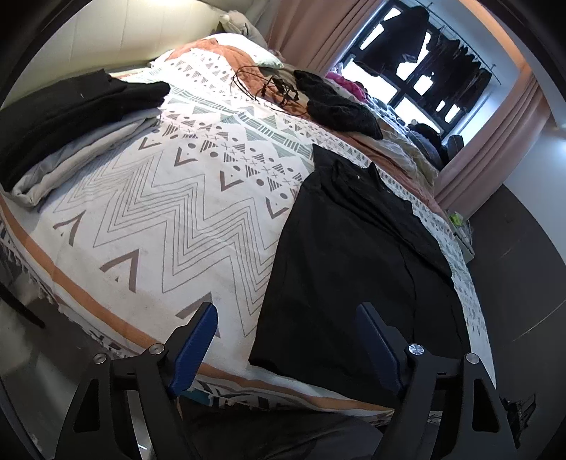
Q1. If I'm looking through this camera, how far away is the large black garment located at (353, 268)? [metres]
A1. Roughly 0.29 m from the viewpoint.

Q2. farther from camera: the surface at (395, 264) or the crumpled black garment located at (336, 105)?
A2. The crumpled black garment located at (336, 105), by depth.

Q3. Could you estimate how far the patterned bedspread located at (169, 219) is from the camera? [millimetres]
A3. It's about 210 mm away.

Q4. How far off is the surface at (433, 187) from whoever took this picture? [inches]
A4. It's roughly 47 in from the lens.

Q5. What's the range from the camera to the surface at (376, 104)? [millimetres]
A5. 1623 mm, roughly.

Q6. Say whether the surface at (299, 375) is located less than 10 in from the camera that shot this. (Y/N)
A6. Y

